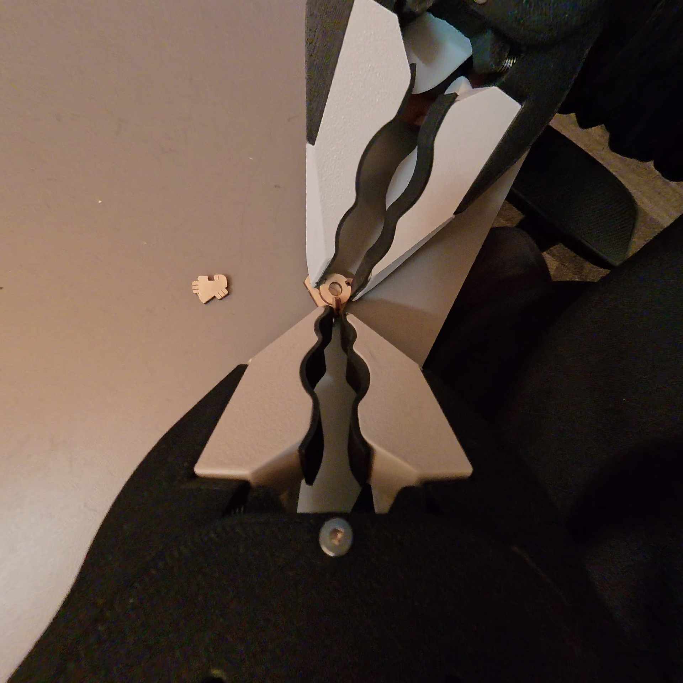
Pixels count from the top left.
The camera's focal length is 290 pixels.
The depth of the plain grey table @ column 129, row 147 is 14.8 centimetres.
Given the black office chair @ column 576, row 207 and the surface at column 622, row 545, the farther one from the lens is the black office chair @ column 576, row 207.
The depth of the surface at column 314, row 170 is 11.1 centimetres.
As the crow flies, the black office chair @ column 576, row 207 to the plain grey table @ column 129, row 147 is 37.4 centimetres.
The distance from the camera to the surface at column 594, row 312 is 15.0 centimetres.
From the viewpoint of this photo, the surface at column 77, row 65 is 14.7 centimetres away.
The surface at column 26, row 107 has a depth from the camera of 13.9 centimetres.
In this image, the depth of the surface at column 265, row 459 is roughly 6.7 centimetres.
